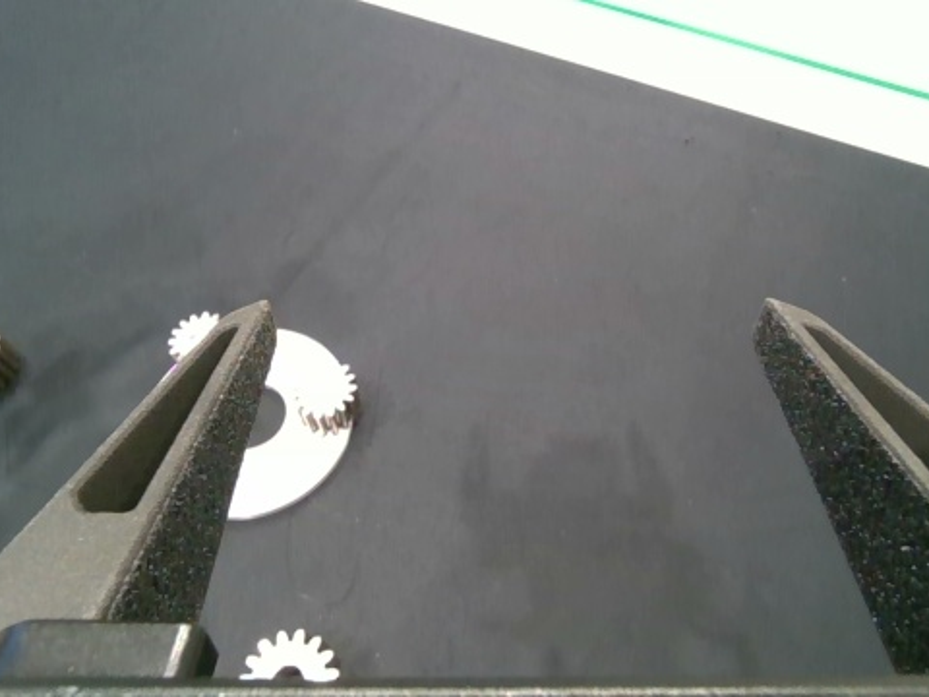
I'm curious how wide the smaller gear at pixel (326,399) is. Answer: Close to 1.6 inches.
